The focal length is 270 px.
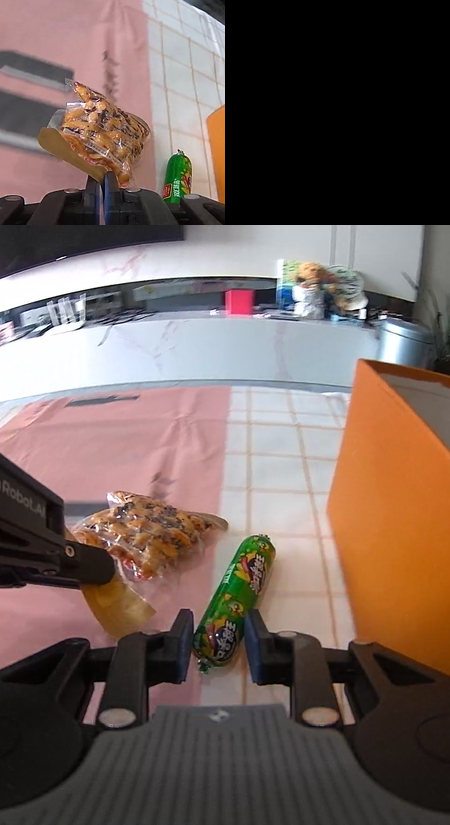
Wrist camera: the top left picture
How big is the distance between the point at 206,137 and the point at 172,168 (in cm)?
9.2

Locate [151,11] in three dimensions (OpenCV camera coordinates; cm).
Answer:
(5.5, -14.0, 35.4)

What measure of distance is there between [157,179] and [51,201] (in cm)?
14.9

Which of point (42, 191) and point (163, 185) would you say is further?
point (163, 185)

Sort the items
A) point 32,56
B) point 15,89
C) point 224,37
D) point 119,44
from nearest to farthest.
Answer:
point 15,89 < point 32,56 < point 119,44 < point 224,37

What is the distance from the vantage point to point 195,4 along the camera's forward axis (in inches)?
59.84

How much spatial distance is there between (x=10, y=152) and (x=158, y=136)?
138 millimetres

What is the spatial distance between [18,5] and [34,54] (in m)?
0.061

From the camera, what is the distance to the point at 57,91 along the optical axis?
0.216 metres

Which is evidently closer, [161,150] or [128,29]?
[161,150]

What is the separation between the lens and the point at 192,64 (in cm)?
34.3

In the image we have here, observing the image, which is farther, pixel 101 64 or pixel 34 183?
pixel 101 64

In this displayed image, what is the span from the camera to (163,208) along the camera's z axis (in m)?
0.089

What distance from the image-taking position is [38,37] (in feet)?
0.758

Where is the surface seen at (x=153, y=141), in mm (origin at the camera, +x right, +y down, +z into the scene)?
(37, 26, 245)

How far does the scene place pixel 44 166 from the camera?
182 mm

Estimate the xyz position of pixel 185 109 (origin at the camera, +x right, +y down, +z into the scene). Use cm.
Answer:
(8.1, -0.3, 29.2)

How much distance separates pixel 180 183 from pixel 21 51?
0.561 feet

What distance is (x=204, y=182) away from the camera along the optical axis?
0.257 metres

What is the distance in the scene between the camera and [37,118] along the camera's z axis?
0.196 m

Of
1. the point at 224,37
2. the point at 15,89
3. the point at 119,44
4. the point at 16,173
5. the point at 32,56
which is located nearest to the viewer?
the point at 16,173

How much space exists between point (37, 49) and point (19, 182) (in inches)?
4.60

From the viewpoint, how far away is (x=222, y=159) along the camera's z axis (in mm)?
269
